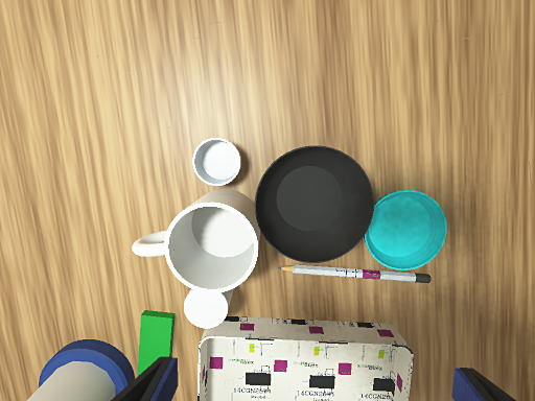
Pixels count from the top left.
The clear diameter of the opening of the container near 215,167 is 3.8 cm.
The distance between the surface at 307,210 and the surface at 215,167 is 9.5 cm.
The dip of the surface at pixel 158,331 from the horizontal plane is 0 deg.
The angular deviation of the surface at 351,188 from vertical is 39 deg.
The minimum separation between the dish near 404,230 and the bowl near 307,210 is 1.0 cm.
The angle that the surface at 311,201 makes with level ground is 0 deg.
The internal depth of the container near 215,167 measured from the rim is 2.7 cm.
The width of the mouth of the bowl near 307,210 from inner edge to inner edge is 9.6 cm.
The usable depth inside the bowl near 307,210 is 3.9 cm.
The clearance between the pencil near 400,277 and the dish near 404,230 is 1.0 cm.
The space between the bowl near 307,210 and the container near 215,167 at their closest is 2.1 cm.
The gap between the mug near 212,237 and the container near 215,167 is 0.7 cm.
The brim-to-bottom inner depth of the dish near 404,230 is 1.6 cm.
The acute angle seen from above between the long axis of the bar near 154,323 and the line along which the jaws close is 84 deg.
